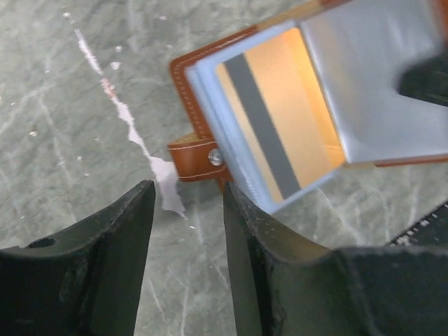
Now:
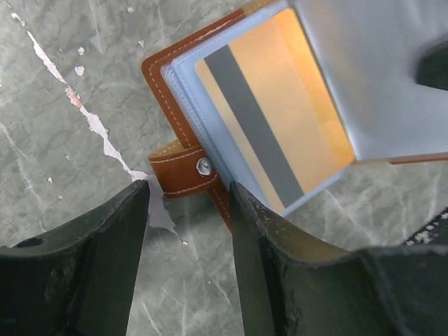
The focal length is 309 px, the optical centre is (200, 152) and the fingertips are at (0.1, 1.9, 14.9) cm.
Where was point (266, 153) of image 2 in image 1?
[269, 148]
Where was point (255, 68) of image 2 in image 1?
[265, 74]
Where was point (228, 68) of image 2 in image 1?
[242, 72]
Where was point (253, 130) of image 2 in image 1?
[259, 127]
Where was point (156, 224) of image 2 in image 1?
[168, 207]
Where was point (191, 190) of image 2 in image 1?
[203, 175]
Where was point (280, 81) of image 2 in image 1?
[284, 87]
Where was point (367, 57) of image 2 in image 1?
[358, 71]
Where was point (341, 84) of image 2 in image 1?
[336, 94]
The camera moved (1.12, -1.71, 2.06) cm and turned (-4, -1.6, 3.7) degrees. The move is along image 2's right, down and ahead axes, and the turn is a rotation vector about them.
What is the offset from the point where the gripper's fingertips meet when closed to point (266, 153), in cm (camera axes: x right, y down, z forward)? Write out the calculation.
Same point in image 1: (269, 148)
Lens distortion: small
Without the rotation = (269, 148) rotated by (4, 1.6, -3.7) degrees = (277, 122)
Shift in y = 122 - 153 = -31 px
Pixels from centre = 122 - 152 = -30 px
Depth = (focal length · move down - pixels from centre · move ahead) / shift = (309 · (-1.71) - (-30) · 2.06) / (-31) = (-528.39 - (-61.8)) / (-31) = -466.59 / (-31) = 15.1 cm
Right of the camera = (x - centre x) · depth / focal length = (266 - 200) · 15.1 / 309 = 3.2 cm
Down from the camera = (y - centre y) · depth / focal length = (153 - 152) · 15.1 / 309 = 0.0 cm
From the fingertips = (right, down, depth) - fingertips = (3.2, 0.0, 15.1) - (0.1, 1.9, 14.9) = (3.1, -1.9, 0.2) cm
Between the fingers? maybe
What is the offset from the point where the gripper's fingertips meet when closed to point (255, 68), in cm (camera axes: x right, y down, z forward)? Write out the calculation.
Same point in image 1: (265, 74)
Lens distortion: small
Without the rotation = (265, 74) rotated by (4, 1.6, -3.7) degrees = (269, 46)
Shift in y = 46 - 68 = -22 px
Pixels from centre = 46 - 152 = -106 px
Depth = (focal length · move down - pixels from centre · move ahead) / shift = (309 · (-1.71) - (-106) · 2.06) / (-22) = (-528.39 - (-218.36)) / (-22) = -310.03 / (-22) = 14.1 cm
Right of the camera = (x - centre x) · depth / focal length = (255 - 200) · 14.1 / 309 = 2.5 cm
Down from the camera = (y - centre y) · depth / focal length = (68 - 152) · 14.1 / 309 = -3.8 cm
From the fingertips = (right, down, depth) - fingertips = (2.5, -3.8, 14.1) - (0.1, 1.9, 14.9) = (2.4, -5.7, -0.8) cm
Between the fingers? no
